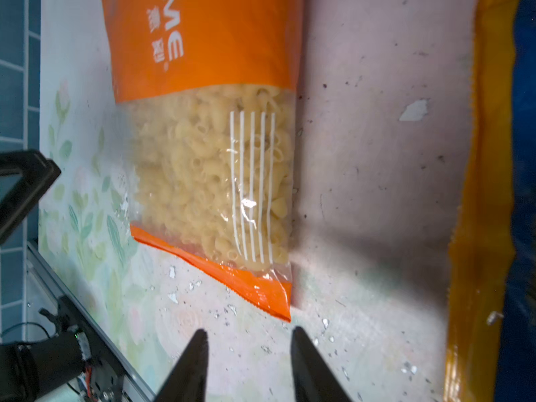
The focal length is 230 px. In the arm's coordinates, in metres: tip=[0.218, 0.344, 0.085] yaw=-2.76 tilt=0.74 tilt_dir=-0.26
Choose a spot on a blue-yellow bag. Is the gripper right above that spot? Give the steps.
Blue-yellow bag: at (511, 174)
Where the gripper would land: (306, 285)
Error right in the image ≈ 0.086 m
Error up in the image ≈ 0.064 m
Image right, in the arm's axes = (cos(yaw), sin(yaw)) = (cos(-2.76), sin(-2.76)) = (-0.928, -0.372)
Image up, in the arm's axes = (-sin(yaw), cos(yaw)) = (0.372, -0.928)
Move = error right · image right + error up · image up = 0.086 · (-0.928, -0.372) + 0.064 · (0.372, -0.928) = (-0.056, -0.091) m
Target = tip + move = (0.218, 0.344) + (-0.056, -0.091) = (0.162, 0.253) m
Distance to move = √((-0.056)² + (-0.091)²) = 0.107 m
Lined up (within 0.02 m)? 0.107 ≥ 0.02, so no
